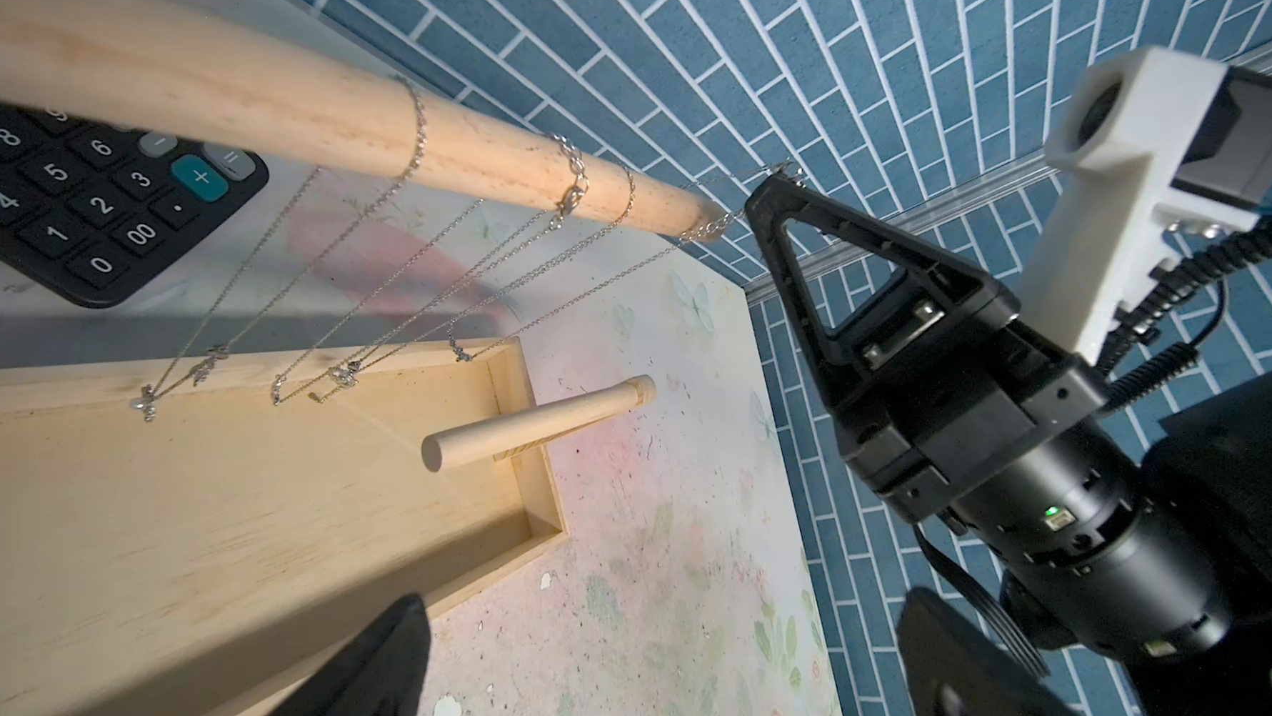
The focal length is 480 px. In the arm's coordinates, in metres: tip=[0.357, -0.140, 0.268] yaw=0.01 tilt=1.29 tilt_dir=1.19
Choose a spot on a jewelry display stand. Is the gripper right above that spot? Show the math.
Jewelry display stand: pixel (216, 497)
Where the gripper would land: (217, 655)
Offset right in the image ~ -0.028 m
Offset up in the image ~ 0.060 m
Image right, in the arm's axes = (cos(yaw), sin(yaw)) = (cos(0.01), sin(0.01)) = (1.000, 0.010)
Image up, in the arm's axes = (-sin(yaw), cos(yaw)) = (-0.010, 1.000)
Move = offset right * image right + offset up * image up = -0.028 * (1.000, 0.010) + 0.060 * (-0.010, 1.000) = (-0.029, 0.060) m
Goal = tip + move = (0.357, -0.140) + (-0.029, 0.060) = (0.328, -0.080) m
Distance to move = sqrt((-0.029)**2 + 0.060**2) = 0.067 m
Lined up (within 0.02 m)? 0.067 >= 0.02, so no
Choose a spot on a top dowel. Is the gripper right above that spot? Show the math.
Top dowel: pixel (291, 110)
Where the gripper would land: (217, 655)
Offset right in the image ~ -0.086 m, after correcting for the viewing angle (in raw pixels, the point is right of the landing spot)
Offset up in the image ~ 0.057 m
Image right, in the arm's axes = (cos(yaw), sin(yaw)) = (cos(0.01), sin(0.01)) = (1.000, 0.010)
Image up, in the arm's axes = (-sin(yaw), cos(yaw)) = (-0.010, 1.000)
Move = offset right * image right + offset up * image up = -0.086 * (1.000, 0.010) + 0.057 * (-0.010, 1.000) = (-0.087, 0.056) m
Goal = tip + move = (0.357, -0.140) + (-0.087, 0.056) = (0.270, -0.084) m
Distance to move = sqrt((-0.087)**2 + 0.056**2) = 0.103 m
Lined up (within 0.02 m)? 0.103 >= 0.02, so no
